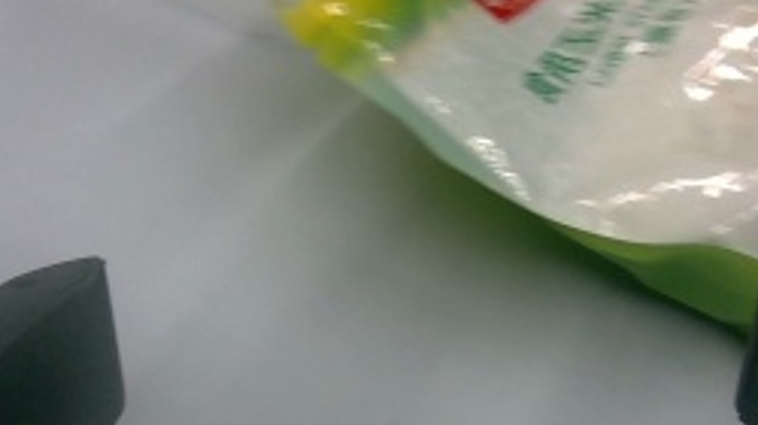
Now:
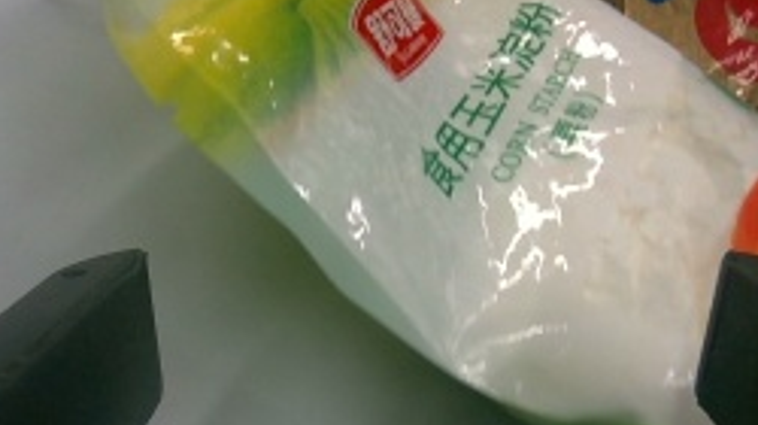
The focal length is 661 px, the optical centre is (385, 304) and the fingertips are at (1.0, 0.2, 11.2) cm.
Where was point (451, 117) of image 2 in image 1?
[554, 46]
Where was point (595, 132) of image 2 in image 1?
[689, 28]
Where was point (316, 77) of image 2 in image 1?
[425, 24]
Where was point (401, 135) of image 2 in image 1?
[505, 61]
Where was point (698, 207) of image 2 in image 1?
out of view
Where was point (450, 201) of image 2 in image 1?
[553, 107]
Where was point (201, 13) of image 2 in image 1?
out of view
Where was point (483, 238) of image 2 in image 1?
[581, 129]
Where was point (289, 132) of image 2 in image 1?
[402, 61]
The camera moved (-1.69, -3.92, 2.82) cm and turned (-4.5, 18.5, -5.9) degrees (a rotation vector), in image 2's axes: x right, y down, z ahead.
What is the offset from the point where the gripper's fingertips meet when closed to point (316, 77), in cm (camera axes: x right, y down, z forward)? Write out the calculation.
Same point in image 1: (425, 24)
Lens distortion: small
Corrected for the turn = (425, 24) rotated by (4.5, -18.5, 5.9) degrees = (239, -54)
Shift in y = -54 - 77 = -131 px
Pixels from centre = -54 - 304 = -358 px
Depth = (focal length * move down - pixels from centre * move ahead) / shift = (661 * (-3.92) - (-358) * 2.82) / (-131) = (-2591.12 - (-1009.56)) / (-131) = -1581.56 / (-131) = 12.1 cm
Right of the camera = (x - centre x) * depth / focal length = (316 - 385) * 12.1 / 661 = -1.3 cm
Down from the camera = (y - centre y) * depth / focal length = (77 - 304) * 12.1 / 661 = -4.2 cm
From the fingertips = (right, down, depth) - fingertips = (-1.3, -4.2, 12.1) - (1.0, 0.2, 11.2) = (-2.3, -4.4, 0.9) cm
Is that point where the fingertips would close? no
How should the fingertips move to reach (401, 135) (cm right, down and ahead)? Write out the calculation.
Same point in image 1: (505, 61)
Lens distortion: small
Corrected for the turn = (505, 61) rotated by (4.5, -18.5, 5.9) degrees = (318, 6)
Shift in y = 6 - 135 = -129 px
Pixels from centre = 6 - 304 = -298 px
Depth = (focal length * move down - pixels from centre * move ahead) / shift = (661 * (-3.92) - (-298) * 2.82) / (-129) = (-2591.12 - (-840.36)) / (-129) = -1750.76 / (-129) = 13.6 cm
Right of the camera = (x - centre x) * depth / focal length = (401 - 385) * 13.6 / 661 = 0.3 cm
Down from the camera = (y - centre y) * depth / focal length = (135 - 304) * 13.6 / 661 = -3.5 cm
From the fingertips = (right, down, depth) - fingertips = (0.3, -3.5, 13.6) - (1.0, 0.2, 11.2) = (-0.7, -3.7, 2.4) cm
Is that point where the fingertips would close? no
